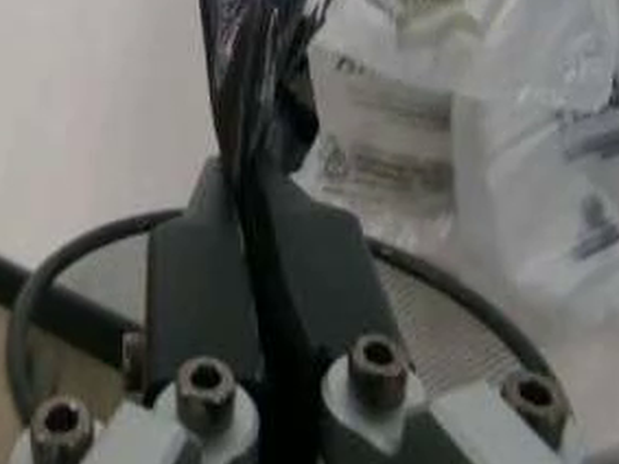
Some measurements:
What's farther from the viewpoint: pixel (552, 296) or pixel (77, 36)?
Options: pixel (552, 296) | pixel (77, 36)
pixel (77, 36)

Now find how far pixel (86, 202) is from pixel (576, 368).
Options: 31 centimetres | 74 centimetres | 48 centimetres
48 centimetres

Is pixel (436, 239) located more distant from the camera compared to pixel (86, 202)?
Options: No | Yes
No

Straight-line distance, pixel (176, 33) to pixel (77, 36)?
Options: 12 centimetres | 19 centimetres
12 centimetres

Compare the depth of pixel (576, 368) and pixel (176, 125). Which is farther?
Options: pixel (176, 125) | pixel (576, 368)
pixel (176, 125)

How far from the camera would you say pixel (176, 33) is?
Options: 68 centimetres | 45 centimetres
68 centimetres

